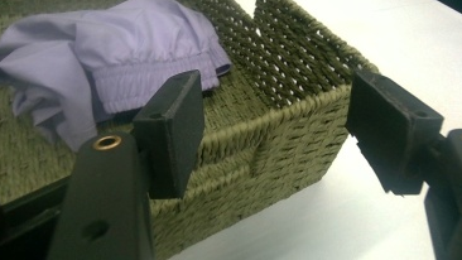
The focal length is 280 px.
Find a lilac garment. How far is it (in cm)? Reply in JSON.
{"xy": [120, 52], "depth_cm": 22.1}
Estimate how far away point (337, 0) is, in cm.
53.0
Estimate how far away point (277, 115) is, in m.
0.127
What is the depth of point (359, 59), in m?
0.172
